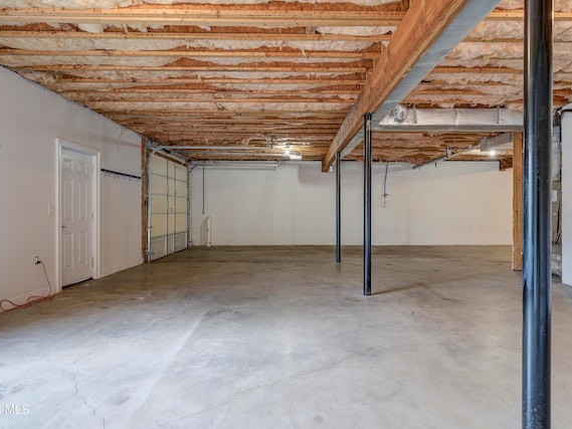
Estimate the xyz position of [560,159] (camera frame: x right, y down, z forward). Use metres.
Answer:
(4.26, -0.86, 4.89)

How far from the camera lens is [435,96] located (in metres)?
4.32

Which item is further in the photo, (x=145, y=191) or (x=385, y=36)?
(x=145, y=191)

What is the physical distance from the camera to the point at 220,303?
149 inches

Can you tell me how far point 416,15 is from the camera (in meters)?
2.26

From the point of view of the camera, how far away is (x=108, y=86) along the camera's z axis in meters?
4.17

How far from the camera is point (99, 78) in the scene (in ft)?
12.9

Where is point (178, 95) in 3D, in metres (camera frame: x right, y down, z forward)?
(-1.45, -1.61, 4.47)

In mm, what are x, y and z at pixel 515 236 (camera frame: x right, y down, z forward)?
(4185, 403, 5791)

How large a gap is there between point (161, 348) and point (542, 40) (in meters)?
2.98

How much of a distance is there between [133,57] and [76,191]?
7.94 ft

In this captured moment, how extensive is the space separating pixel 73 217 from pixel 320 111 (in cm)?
390

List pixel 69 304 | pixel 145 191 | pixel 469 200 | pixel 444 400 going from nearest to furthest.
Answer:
pixel 444 400 → pixel 69 304 → pixel 145 191 → pixel 469 200

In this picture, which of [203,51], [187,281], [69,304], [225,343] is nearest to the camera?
[225,343]

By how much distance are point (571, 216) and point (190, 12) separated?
5.48 meters

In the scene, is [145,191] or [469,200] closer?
[145,191]

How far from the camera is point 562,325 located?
2984 mm

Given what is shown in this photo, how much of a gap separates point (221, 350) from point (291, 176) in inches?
305

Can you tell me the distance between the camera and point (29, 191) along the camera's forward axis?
3.89 m

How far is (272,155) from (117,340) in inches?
269

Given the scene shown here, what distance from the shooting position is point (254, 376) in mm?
2118

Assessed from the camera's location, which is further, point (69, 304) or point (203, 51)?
point (69, 304)

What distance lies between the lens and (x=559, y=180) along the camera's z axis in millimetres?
5060
